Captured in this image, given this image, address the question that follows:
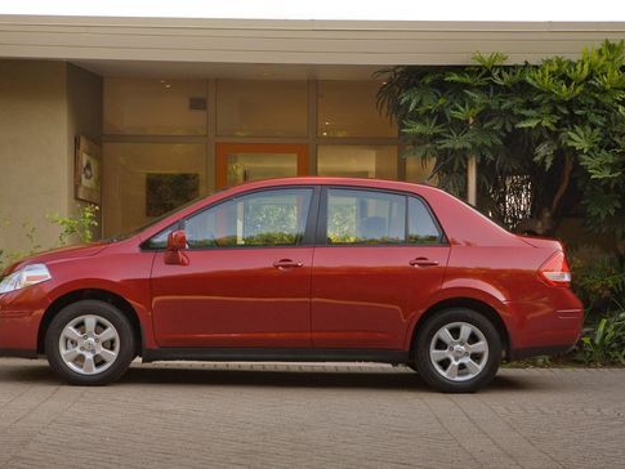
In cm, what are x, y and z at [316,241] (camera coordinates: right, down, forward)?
(3, 6, 947)

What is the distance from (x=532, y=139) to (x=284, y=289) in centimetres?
485

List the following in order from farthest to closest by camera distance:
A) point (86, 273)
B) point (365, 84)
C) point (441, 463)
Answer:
point (365, 84) > point (86, 273) > point (441, 463)

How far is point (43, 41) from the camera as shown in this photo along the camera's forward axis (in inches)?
514

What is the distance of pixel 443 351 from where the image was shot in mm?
9384

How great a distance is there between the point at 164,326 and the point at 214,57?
4.77m

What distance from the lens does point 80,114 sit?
1499 centimetres

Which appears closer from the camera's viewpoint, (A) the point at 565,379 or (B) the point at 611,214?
(A) the point at 565,379

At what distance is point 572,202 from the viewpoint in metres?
14.3

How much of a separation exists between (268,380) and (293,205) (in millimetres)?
1629

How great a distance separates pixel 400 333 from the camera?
368 inches

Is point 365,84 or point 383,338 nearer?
point 383,338

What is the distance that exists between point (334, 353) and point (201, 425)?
1.92m

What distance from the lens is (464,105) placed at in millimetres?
13221

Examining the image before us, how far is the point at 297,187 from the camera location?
31.6 feet

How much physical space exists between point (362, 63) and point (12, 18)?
3849 millimetres

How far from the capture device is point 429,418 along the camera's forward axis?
27.0ft

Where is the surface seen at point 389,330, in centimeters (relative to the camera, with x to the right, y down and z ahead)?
(60, 75, 935)

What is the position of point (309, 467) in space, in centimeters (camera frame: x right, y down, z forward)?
(-1, 125, 645)

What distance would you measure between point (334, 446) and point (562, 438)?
1493 mm

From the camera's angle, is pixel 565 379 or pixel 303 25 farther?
pixel 303 25

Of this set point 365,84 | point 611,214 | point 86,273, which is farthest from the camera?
point 365,84

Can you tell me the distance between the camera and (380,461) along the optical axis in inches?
260
